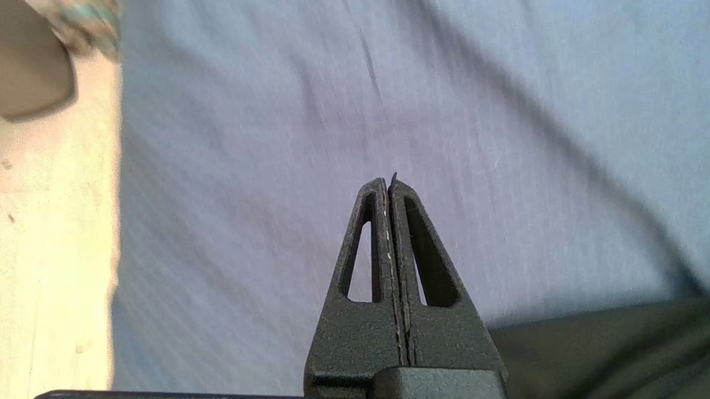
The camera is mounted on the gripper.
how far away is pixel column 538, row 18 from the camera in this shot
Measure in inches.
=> It's 8.7in away.
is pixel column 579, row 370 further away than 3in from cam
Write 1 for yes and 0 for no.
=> 1
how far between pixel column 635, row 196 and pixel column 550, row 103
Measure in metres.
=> I'd say 0.068m.
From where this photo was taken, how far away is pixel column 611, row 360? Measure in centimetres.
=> It's about 14.6cm away.
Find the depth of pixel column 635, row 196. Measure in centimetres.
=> Depth: 19.6cm.
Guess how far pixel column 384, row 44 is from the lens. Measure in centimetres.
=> Pixel column 384, row 44 sits about 22.2cm away.
